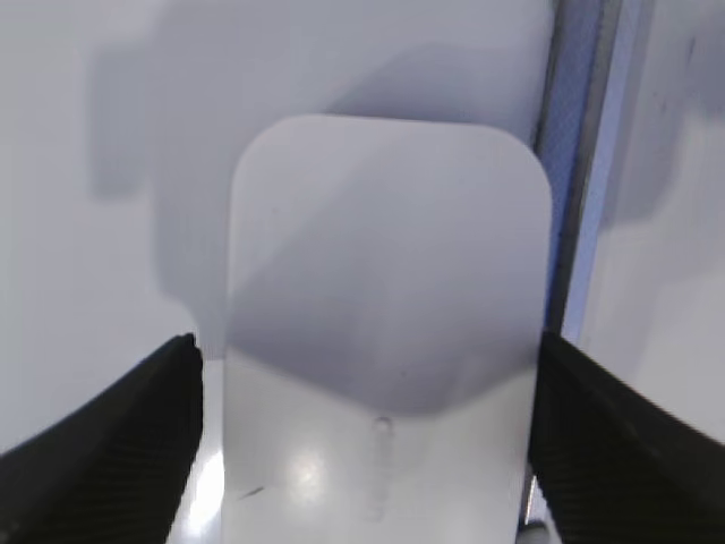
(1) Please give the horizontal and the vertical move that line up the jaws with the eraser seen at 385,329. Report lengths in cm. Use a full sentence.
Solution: In its own frame, the gripper should go toward the eraser seen at 385,329 by 0.5 cm right and 1.3 cm up.
